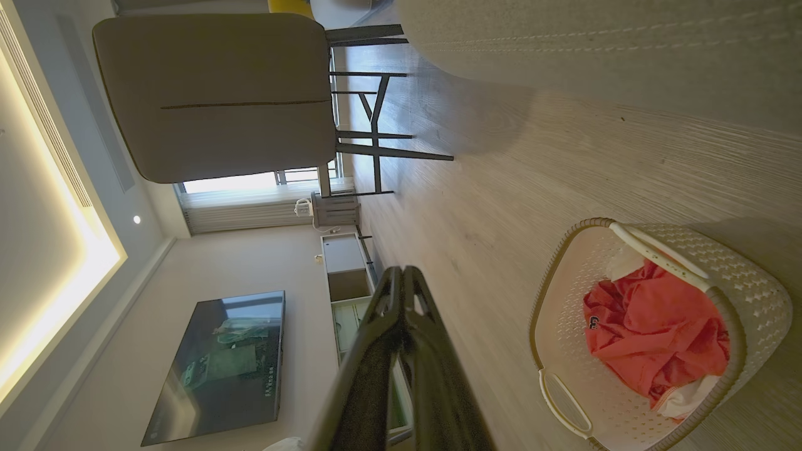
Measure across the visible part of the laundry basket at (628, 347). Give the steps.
True size ≈ 31.5 cm
Opposite edges: (568, 428), (710, 238)
Size in pixels = sqrt((710 - 568)^2 + (428 - 238)^2) = 237 px
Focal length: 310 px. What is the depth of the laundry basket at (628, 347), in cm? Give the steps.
Depth = focal length * true size / size in pixels = 310 * 31.5 / 237 = 41.2 cm
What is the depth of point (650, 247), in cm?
31.8
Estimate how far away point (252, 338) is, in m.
2.268
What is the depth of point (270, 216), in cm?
343.5
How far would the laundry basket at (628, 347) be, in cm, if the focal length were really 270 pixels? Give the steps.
Depth = focal length * true size / size in pixels = 270 * 31.5 / 237 = 35.9 cm
